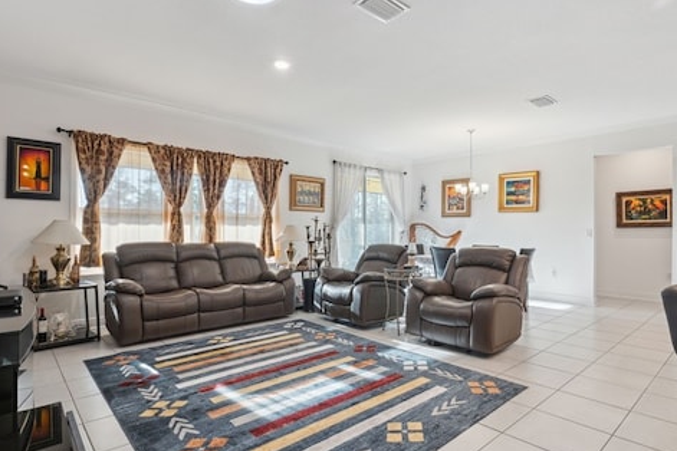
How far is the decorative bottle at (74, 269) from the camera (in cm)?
437.5
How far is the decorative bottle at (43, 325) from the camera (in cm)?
395.3
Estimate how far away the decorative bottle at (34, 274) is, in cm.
394.2
